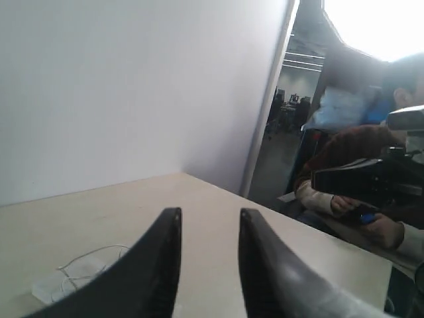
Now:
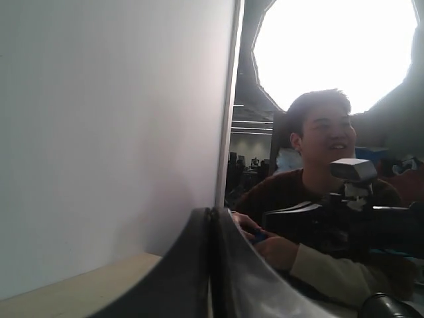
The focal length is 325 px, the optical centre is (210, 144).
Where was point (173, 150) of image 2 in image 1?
[221, 74]
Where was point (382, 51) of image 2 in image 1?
out of view
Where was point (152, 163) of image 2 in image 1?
[197, 86]
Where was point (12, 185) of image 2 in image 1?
[59, 90]
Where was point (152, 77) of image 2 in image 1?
out of view
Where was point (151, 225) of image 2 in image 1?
[190, 149]
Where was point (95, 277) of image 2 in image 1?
[134, 190]
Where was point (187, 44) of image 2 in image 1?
out of view
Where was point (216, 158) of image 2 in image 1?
[262, 88]
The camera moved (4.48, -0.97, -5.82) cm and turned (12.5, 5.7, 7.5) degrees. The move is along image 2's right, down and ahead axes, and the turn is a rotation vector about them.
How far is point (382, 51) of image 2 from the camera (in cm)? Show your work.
Match in image 1: out of view, so can't triangulate
Estimated depth ≈ 151.0 cm
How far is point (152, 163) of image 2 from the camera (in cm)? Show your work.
Match in image 1: (197, 86)
Lens distortion: small
Without the rotation = (197, 86) rotated by (-12.5, -5.7, -7.5) degrees = (162, 161)
Shift in x = 162 - 152 = 10 px
Pixels from centre = 162 - 210 = -48 px
Depth = (focal length × move right - pixels from centre × move ahead) / shift = (325 × 4.48 - (-48) × (-5.82)) / 10 = (1456 - 279.36) / 10 = 1176.64 / 10 = 117.7 cm
